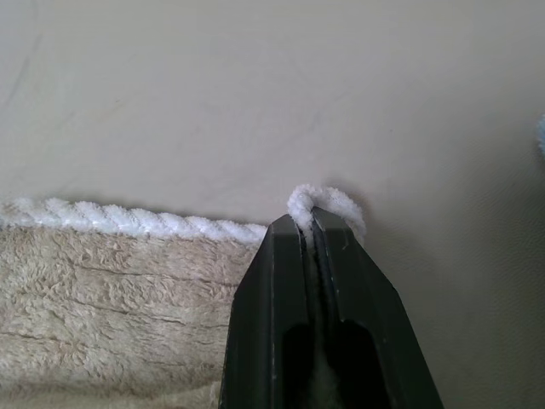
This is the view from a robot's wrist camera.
Tell me the distance from the camera to the spot at <387, 122>. Roughly is fine.

~13 centimetres

Tell me the distance from the camera to the spot at <163, 245>. Roughly is fine.

~10 centimetres

Tell me the distance from the camera to the spot at <86, 263>. Roughly is fine.

~10 centimetres

Tell me the distance from the camera to the spot at <314, 386>. Roughly is fine.

~6 centimetres

